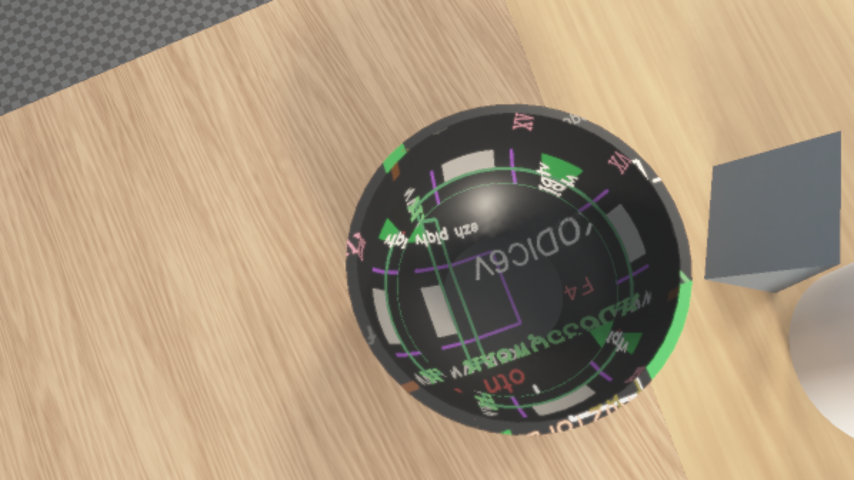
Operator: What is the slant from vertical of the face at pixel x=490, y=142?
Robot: 11°.
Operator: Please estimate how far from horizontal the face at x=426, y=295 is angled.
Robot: 35°.
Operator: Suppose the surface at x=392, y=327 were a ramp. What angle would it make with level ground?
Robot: 62°.
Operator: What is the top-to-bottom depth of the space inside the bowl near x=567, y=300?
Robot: 6.4 cm.
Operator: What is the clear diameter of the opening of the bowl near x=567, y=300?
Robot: 13.1 cm.
